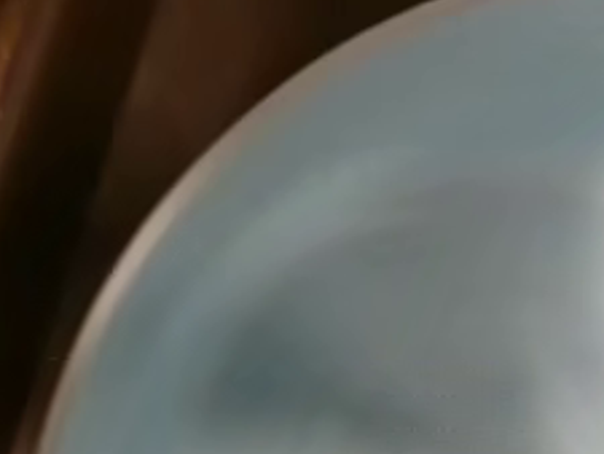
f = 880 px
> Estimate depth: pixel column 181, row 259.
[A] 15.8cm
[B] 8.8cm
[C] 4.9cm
[B]
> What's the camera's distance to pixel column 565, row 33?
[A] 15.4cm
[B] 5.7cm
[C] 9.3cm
[C]
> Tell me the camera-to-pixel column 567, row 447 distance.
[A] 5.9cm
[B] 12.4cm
[B]
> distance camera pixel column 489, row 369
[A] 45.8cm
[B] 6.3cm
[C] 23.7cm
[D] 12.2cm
[D]
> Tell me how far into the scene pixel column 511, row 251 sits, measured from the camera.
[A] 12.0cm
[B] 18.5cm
[A]
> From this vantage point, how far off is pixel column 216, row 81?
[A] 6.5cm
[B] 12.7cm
[B]
